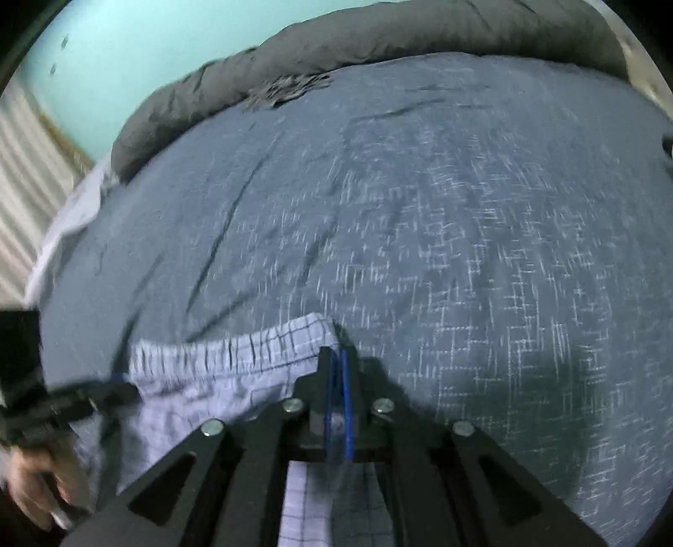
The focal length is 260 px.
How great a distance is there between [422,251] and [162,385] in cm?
19.3

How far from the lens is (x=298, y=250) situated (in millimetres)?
184

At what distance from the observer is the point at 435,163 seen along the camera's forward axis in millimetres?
188

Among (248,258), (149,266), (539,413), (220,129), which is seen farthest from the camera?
(220,129)

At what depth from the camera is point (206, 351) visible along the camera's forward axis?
5.64 inches

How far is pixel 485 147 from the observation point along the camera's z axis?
7.14 inches

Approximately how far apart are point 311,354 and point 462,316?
81 millimetres

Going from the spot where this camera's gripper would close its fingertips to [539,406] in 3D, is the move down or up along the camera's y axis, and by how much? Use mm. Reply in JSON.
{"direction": "down", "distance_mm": 19}

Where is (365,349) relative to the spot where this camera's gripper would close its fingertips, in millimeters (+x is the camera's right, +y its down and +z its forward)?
(14, -5, 5)

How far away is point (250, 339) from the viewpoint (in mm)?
141

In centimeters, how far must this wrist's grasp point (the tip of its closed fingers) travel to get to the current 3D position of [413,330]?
4.1

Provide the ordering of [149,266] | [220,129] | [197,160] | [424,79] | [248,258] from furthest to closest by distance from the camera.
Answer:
[220,129]
[197,160]
[424,79]
[149,266]
[248,258]

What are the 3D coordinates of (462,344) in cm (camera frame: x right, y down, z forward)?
(6.2, 2.7, 11.7)

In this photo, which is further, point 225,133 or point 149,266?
point 225,133

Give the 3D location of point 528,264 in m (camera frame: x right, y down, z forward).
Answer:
(0.112, -0.015, 0.121)

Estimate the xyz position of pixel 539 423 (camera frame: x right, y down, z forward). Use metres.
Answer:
(0.095, 0.063, 0.081)

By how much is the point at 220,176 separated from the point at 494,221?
338 millimetres

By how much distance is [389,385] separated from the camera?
12.0 cm

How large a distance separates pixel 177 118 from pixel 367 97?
665 millimetres

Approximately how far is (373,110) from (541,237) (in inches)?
10.53

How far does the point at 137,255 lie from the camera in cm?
29.7

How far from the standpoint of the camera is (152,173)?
543 millimetres

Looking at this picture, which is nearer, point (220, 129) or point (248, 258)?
point (248, 258)

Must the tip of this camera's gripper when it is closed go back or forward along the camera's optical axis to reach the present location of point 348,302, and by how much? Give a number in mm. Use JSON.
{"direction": "forward", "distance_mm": 22}

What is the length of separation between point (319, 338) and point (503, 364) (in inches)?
3.77

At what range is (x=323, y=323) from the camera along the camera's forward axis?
0.460ft
